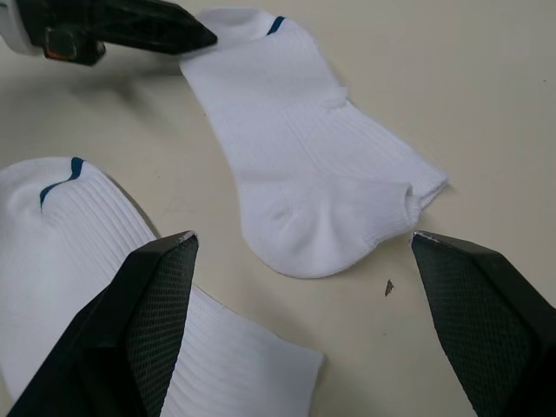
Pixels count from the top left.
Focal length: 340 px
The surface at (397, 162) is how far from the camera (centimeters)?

17.8 centimeters.

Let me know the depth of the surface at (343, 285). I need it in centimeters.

15.0 centimeters.

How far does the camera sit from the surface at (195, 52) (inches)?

9.3 inches.

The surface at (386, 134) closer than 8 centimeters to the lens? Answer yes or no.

No.

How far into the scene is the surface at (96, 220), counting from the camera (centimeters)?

18.2 centimeters.

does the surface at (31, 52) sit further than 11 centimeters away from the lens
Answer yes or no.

Yes.

